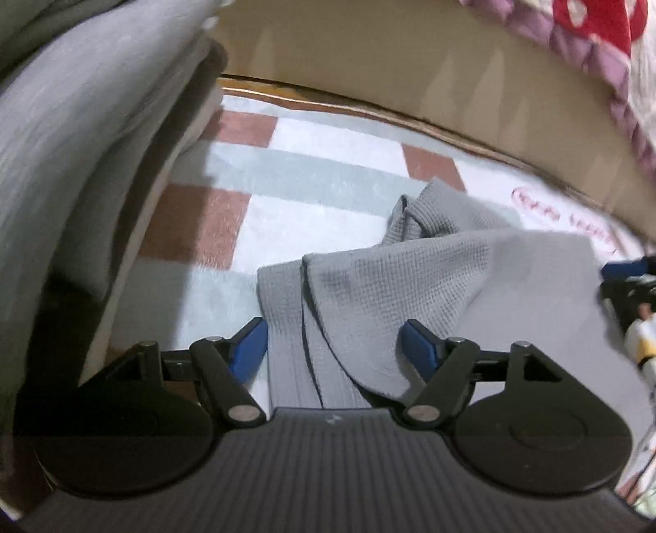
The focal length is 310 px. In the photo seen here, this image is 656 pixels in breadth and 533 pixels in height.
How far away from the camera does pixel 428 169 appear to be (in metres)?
0.264

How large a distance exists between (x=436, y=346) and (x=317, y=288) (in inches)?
2.62

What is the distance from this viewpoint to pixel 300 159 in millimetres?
227

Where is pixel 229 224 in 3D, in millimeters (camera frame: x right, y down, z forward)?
(-62, -22, 175)

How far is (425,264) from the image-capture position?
0.514ft

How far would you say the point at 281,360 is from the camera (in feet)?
0.447

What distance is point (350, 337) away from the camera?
0.146 meters

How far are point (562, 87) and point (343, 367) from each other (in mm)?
406

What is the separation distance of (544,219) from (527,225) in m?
0.054

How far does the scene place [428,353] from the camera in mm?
110

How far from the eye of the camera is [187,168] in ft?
0.648

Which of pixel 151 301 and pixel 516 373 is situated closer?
pixel 516 373

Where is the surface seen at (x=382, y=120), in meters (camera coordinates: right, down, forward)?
(0.055, -0.155, 0.308)

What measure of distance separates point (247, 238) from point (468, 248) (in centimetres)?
12.7

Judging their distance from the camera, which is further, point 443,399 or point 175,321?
point 175,321

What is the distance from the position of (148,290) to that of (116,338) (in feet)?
0.103

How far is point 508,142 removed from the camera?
13.31 inches

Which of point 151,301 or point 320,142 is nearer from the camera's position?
point 151,301

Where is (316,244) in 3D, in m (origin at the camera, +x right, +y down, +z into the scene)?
(-0.010, -0.010, 0.180)

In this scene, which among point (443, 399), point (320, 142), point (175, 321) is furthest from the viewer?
point (320, 142)

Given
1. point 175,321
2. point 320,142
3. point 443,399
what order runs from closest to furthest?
point 443,399
point 175,321
point 320,142

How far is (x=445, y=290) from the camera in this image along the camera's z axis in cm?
15.9

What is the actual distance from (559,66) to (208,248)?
42.6 cm
